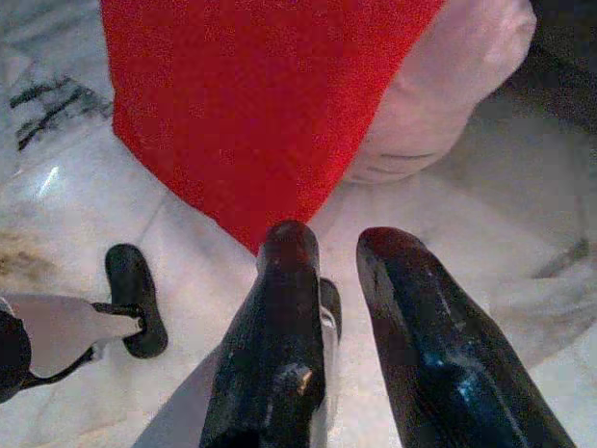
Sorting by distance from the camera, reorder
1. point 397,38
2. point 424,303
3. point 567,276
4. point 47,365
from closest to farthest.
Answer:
1. point 424,303
2. point 397,38
3. point 47,365
4. point 567,276

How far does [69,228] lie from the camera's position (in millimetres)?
668

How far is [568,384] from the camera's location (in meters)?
0.607

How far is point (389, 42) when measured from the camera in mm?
282

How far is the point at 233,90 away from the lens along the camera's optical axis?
0.368m

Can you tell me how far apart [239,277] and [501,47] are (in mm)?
472

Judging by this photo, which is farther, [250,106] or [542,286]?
[542,286]

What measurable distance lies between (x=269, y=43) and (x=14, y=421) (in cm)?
74.4

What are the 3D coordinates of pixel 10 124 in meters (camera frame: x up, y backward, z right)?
(0.178, -0.689, -0.517)

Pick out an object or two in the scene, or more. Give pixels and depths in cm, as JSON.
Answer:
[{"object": "pale pink cushion", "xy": [451, 101], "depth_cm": 39.5}]

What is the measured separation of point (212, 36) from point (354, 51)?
0.428 feet

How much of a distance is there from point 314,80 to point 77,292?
0.570 m

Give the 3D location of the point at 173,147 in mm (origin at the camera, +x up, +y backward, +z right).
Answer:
(102, -520, -168)

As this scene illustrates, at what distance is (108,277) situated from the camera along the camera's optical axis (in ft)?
2.079

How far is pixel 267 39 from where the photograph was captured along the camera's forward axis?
0.309 metres

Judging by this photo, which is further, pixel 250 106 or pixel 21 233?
pixel 21 233

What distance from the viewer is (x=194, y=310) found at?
2.102ft

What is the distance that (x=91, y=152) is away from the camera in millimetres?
673
